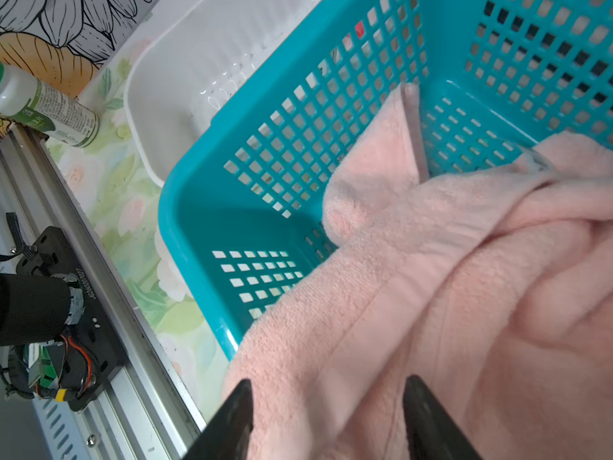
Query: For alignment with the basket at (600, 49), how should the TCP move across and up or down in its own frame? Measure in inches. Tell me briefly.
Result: Go 5.6 inches right and 3.9 inches up.
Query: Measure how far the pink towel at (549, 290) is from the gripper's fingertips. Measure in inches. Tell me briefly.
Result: Something like 4.4 inches.
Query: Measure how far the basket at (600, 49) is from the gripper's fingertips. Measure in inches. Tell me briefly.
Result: Something like 8.2 inches.
